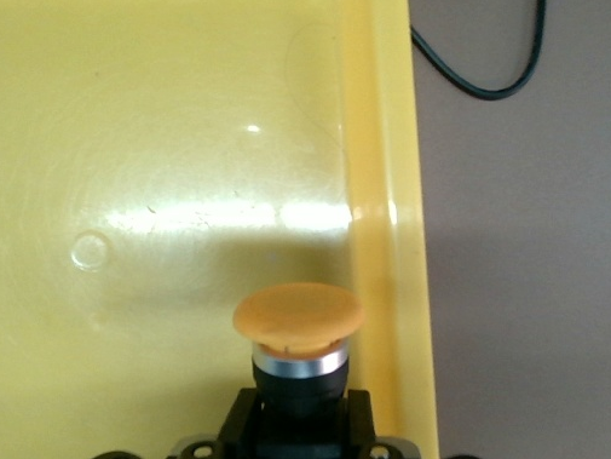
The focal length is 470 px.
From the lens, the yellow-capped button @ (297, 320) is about 5.3 in away.
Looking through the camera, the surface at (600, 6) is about 8.4 in away.
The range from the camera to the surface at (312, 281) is 7.9 in.
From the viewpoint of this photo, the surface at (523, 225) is 8.2 in away.
